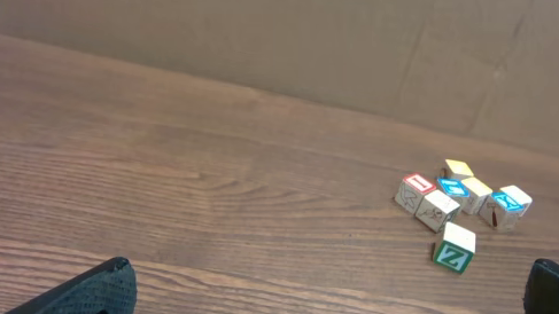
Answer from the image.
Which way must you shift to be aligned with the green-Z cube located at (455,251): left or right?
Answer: Right
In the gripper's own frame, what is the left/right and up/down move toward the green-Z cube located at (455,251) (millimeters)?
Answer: Right: 121 millimeters and down: 166 millimeters
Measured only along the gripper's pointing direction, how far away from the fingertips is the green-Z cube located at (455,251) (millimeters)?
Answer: 197 millimeters
